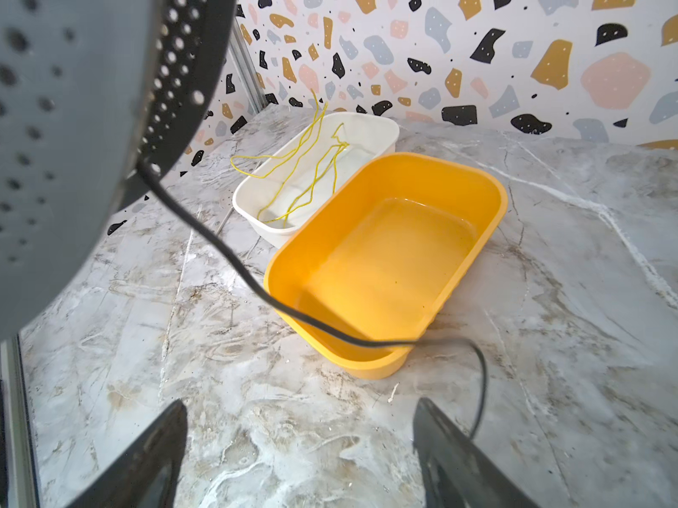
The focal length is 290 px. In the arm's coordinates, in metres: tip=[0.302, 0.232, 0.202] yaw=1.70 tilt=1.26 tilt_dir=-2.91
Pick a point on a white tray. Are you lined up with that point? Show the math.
White tray: at (370, 133)
Where the gripper would land, going straight down: (369, 491)
Gap right in the image ≈ 0.083 m
Gap up in the image ≈ 0.413 m
Image right, in the arm's axes = (cos(yaw), sin(yaw)) = (cos(1.70), sin(1.70)) = (-0.129, 0.992)
Image up, in the arm's axes = (-sin(yaw), cos(yaw)) = (-0.992, -0.129)
Move = gap right · image right + gap up · image up = 0.083 · (-0.129, 0.992) + 0.413 · (-0.992, -0.129) = (-0.420, 0.029) m
Goal = tip + move = (0.302, 0.232) + (-0.420, 0.029) = (-0.118, 0.261) m
Distance to move = √((-0.420)² + 0.029²) = 0.421 m
Lined up (within 0.02 m)? 0.421 ≥ 0.02, so no
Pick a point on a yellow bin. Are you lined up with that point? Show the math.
Yellow bin: at (370, 269)
Where the gripper would land, going straight down: (369, 491)
Gap right in the image ≈ 0.037 m
Gap up in the image ≈ 0.194 m
Image right, in the arm's axes = (cos(yaw), sin(yaw)) = (cos(1.70), sin(1.70)) = (-0.129, 0.992)
Image up, in the arm's axes = (-sin(yaw), cos(yaw)) = (-0.992, -0.129)
Move = gap right · image right + gap up · image up = 0.037 · (-0.129, 0.992) + 0.194 · (-0.992, -0.129) = (-0.197, 0.012) m
Goal = tip + move = (0.302, 0.232) + (-0.197, 0.012) = (0.105, 0.244) m
Distance to move = √((-0.197)² + 0.012²) = 0.197 m
Lined up (within 0.02 m)? 0.197 ≥ 0.02, so no
